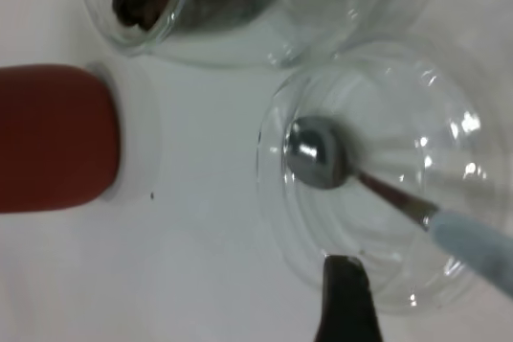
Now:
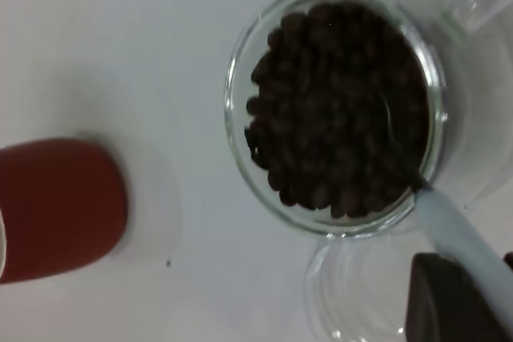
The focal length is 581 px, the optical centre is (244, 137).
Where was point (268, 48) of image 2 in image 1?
out of view
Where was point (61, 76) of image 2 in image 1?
[72, 11]
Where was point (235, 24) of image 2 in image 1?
out of view
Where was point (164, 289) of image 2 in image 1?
[150, 227]
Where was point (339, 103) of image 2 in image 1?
out of view
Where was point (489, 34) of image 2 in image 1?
out of view
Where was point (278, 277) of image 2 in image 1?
[244, 186]
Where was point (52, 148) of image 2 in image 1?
[39, 69]
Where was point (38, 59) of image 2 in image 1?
[57, 0]
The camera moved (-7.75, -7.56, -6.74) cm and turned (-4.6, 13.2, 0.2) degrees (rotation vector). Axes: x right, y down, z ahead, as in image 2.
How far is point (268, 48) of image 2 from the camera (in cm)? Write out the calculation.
In image 1: out of view, so can't triangulate
Estimated depth: about 22.7 cm
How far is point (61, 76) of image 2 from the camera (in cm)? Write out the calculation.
In image 1: (72, 11)
Lens distortion: small
With the camera's turn undone = (72, 11) rotated by (4.6, -13.2, -0.2) degrees = (-94, -54)
Parallax in x = -94 - 61 = -155 px
Pixels from centre = -94 - 244 = -338 px
Depth = (focal length * move right - pixels from centre * move ahead) / parallax = (581 * (-7.75) - (-338) * (-6.74)) / (-155) = (-4502.75 - 2278.12) / (-155) = -6780.87 / (-155) = 43.7 cm
